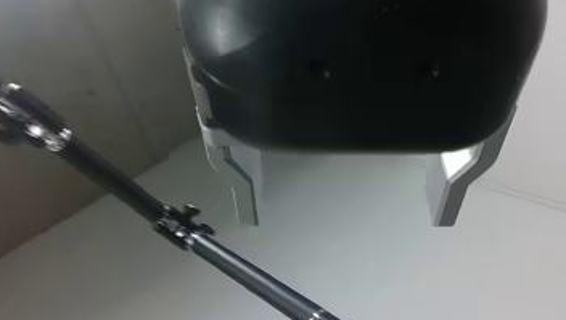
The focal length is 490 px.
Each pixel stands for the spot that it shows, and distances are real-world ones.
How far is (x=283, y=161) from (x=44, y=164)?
0.99 metres

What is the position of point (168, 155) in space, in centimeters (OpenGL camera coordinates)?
(-57.8, 2.3, -250.7)

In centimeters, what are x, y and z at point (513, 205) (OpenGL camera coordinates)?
(75.3, -14.6, -155.6)

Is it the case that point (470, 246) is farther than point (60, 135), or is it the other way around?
point (470, 246)

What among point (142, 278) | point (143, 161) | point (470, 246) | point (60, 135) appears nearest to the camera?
point (60, 135)

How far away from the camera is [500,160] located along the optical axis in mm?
1549

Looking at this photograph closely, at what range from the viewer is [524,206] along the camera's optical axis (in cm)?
153.8

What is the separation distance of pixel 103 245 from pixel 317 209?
2.875 feet

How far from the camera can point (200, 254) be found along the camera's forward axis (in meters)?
0.70

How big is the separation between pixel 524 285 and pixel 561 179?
36.5 centimetres

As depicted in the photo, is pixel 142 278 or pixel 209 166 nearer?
pixel 142 278

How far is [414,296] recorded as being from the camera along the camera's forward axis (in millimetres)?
1355

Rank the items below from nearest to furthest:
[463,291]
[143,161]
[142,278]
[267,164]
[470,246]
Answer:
1. [463,291]
2. [470,246]
3. [142,278]
4. [267,164]
5. [143,161]

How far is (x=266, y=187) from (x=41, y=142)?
1.44m

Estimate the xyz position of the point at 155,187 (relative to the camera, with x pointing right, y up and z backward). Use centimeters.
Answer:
(-58.6, -12.7, -228.1)

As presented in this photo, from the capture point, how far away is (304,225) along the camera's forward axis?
1.75m

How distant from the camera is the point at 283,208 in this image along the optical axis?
1.87 metres

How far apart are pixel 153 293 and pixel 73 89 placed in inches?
39.04

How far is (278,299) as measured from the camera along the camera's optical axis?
1.893 feet

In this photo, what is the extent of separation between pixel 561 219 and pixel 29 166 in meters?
1.98

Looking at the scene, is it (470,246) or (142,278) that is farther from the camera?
(142,278)

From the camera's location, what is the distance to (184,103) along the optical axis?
8.189 ft

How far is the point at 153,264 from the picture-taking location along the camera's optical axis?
1793mm
